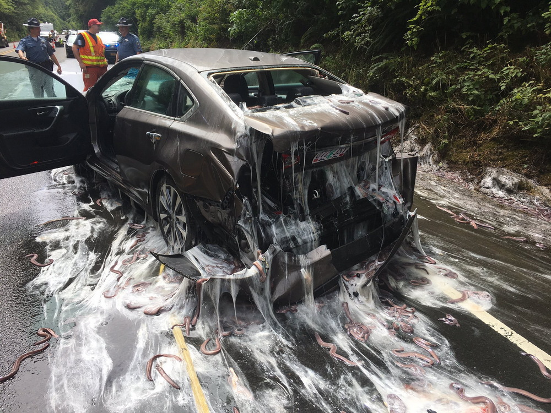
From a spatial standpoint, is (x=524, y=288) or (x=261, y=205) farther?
(x=524, y=288)

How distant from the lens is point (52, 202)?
17.9 ft

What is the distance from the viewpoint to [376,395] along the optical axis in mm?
2514

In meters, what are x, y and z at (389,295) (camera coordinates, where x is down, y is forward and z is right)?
(0.73, 3.46, 0.93)

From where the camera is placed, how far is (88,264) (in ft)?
13.0

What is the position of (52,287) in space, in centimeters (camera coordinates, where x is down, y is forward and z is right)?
(69, 362, -190)

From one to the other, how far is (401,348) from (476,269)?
152 centimetres

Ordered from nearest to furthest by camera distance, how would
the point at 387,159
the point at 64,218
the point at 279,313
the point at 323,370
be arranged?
1. the point at 323,370
2. the point at 279,313
3. the point at 387,159
4. the point at 64,218

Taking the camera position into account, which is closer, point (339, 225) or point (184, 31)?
point (339, 225)

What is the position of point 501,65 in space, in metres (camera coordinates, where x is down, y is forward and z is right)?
(-2.18, 6.55, 3.50)

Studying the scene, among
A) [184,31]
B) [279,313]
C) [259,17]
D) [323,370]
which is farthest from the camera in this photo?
[184,31]

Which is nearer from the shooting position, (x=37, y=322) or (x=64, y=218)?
(x=37, y=322)

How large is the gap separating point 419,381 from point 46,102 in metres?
4.73

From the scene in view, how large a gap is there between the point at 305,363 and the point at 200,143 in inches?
68.3

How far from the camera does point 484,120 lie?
6.39m

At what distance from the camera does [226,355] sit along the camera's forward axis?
9.29ft

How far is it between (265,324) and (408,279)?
4.55 ft

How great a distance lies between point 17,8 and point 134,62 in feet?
219

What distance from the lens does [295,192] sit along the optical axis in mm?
3137

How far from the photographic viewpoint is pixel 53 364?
276cm

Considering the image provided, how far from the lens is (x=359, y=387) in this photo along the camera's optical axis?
2.57m

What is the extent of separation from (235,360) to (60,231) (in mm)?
2902

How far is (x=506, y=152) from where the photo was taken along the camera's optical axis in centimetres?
601
